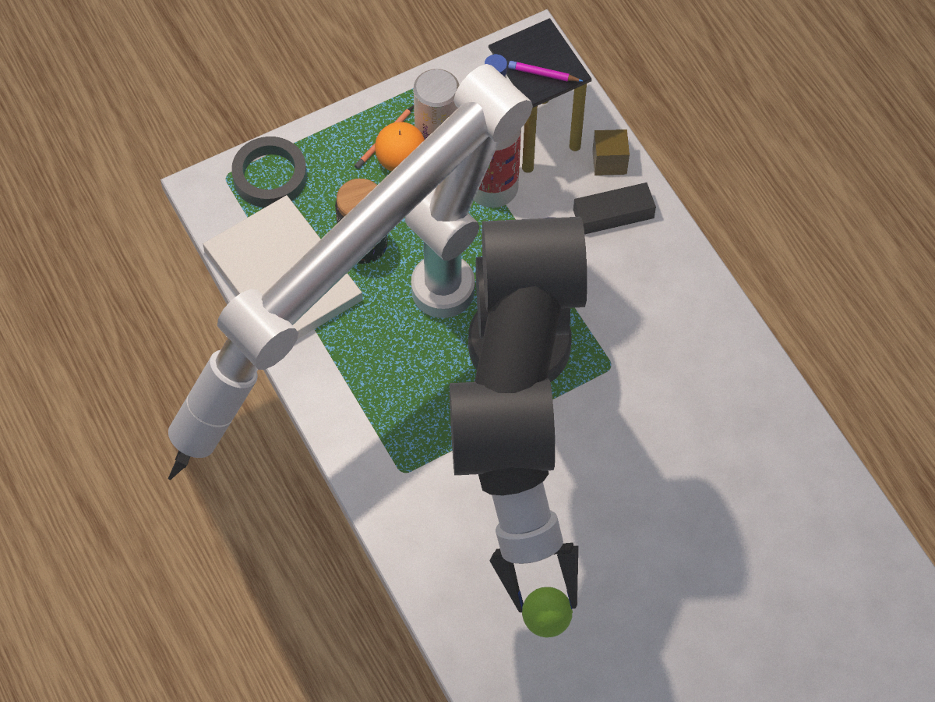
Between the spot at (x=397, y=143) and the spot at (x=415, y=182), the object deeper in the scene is the spot at (x=397, y=143).
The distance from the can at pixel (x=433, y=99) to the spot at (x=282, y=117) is 3.8ft.
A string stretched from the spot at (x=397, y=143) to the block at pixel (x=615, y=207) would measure 1.1ft.
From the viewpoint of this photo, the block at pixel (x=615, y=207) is 9.5ft away.
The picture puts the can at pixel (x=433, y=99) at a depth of 9.4ft.
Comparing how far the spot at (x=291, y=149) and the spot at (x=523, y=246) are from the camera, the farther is the spot at (x=291, y=149).
